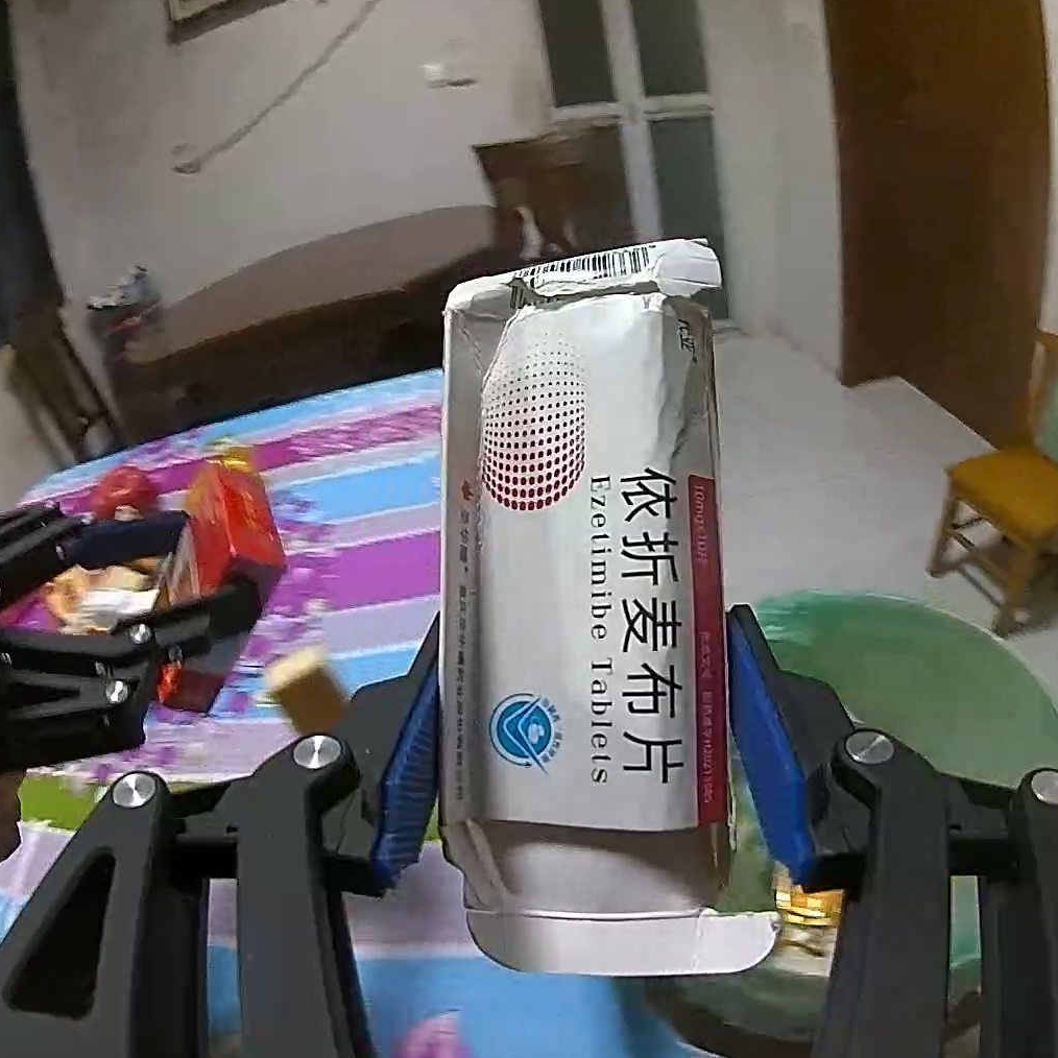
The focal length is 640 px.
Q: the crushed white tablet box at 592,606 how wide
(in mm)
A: 49
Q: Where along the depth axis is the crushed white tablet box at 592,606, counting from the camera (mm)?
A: 106
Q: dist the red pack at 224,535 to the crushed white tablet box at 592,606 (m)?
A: 0.149
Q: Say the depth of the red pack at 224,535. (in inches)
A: 7.4
